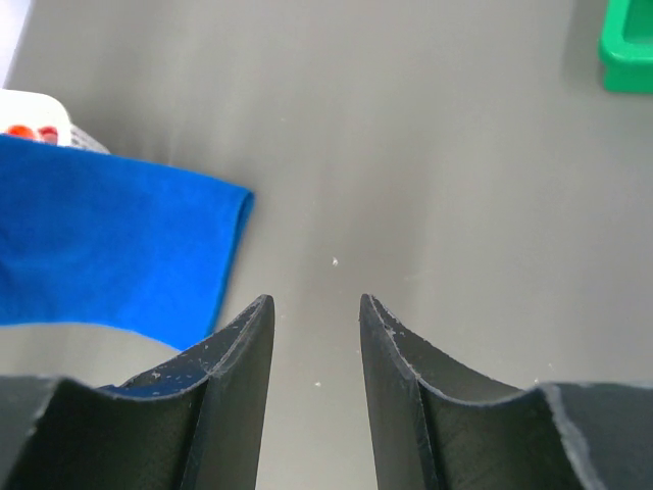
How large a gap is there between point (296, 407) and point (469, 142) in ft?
0.888

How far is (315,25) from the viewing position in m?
0.417

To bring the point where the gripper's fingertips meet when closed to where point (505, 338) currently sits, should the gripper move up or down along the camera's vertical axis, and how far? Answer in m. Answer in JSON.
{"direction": "down", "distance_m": 0.047}

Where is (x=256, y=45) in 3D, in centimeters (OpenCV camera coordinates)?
(-7.7, -22.5, 44.1)

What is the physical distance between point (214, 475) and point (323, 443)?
0.952 feet

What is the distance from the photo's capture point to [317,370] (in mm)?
345

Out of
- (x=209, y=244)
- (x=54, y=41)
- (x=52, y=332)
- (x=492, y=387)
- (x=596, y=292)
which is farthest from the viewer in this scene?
(x=54, y=41)

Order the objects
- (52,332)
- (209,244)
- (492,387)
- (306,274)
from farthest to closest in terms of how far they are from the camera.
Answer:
(52,332), (209,244), (306,274), (492,387)

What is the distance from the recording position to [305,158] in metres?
0.390

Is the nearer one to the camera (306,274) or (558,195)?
(558,195)

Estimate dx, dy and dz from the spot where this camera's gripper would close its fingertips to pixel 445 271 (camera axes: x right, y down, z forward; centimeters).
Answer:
(10.0, -0.2, 17.4)

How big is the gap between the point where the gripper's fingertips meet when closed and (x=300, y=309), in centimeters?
21.6

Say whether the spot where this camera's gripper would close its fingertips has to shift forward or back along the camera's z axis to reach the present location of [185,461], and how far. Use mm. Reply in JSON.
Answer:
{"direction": "back", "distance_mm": 91}

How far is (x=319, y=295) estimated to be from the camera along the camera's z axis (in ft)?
1.173

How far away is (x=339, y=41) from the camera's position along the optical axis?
1.319 ft

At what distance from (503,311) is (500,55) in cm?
21.7

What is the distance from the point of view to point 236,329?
0.346ft

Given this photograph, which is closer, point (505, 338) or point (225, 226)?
point (505, 338)

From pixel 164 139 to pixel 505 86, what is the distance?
0.364 m

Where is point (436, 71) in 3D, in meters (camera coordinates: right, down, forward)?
(0.099, -0.159, 0.358)

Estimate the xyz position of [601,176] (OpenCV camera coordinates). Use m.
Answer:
(0.205, -0.054, 0.295)

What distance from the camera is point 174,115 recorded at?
18.34 inches

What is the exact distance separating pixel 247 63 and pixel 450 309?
1.108 feet

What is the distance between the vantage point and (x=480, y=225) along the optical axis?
320mm

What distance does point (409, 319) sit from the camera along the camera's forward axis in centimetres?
32.6

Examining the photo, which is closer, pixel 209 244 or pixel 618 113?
pixel 618 113

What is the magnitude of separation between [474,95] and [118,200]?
1.143 ft
